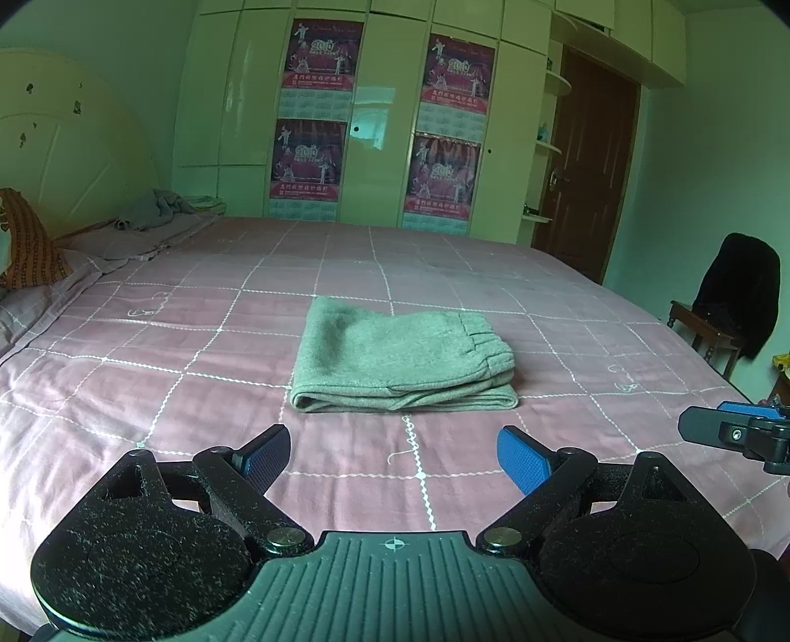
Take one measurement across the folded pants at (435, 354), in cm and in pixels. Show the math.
Physical span ≈ 29.6 cm
Edge pixels: (297, 354), (514, 354)
Span in the image = 514 - 297 = 217 px
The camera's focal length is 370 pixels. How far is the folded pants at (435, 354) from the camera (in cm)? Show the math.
Distance = focal length · physical span / span in the image = 370 · 29.6 / 217 = 50.5 cm
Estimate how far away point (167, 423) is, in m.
0.369
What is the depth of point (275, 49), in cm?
146.2
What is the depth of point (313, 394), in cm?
43.3
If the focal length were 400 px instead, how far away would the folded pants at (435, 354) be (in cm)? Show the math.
Distance = focal length · physical span / span in the image = 400 · 29.6 / 217 = 54.6 cm
